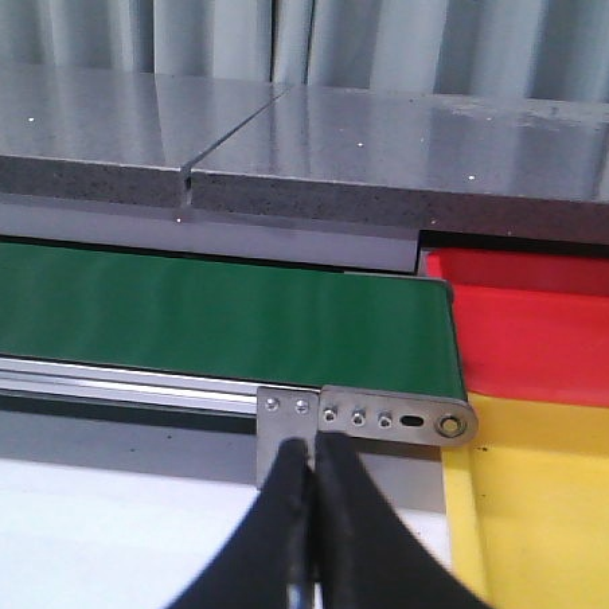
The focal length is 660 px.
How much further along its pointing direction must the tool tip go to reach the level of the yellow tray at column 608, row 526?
19.4 centimetres.

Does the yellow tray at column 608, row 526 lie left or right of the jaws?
Right.

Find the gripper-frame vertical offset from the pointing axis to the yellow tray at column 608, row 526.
Down by 16.2 centimetres.

